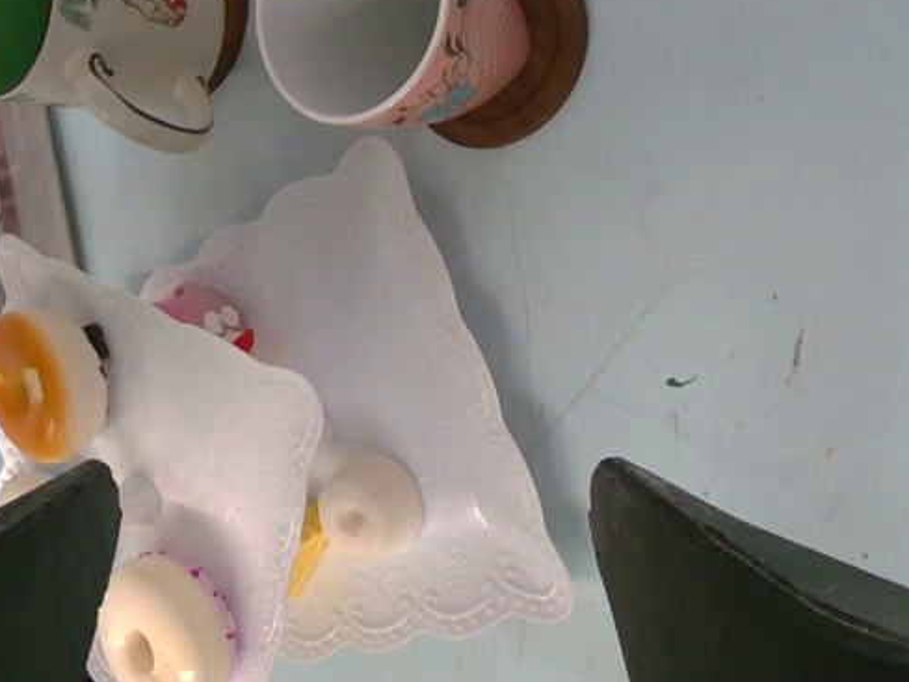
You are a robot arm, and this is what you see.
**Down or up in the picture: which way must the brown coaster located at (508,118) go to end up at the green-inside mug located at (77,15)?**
Up

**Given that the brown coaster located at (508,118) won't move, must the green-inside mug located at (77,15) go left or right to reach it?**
Right

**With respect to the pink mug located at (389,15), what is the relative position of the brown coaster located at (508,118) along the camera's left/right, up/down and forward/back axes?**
Right by 2in, down by 1in, forward by 1in

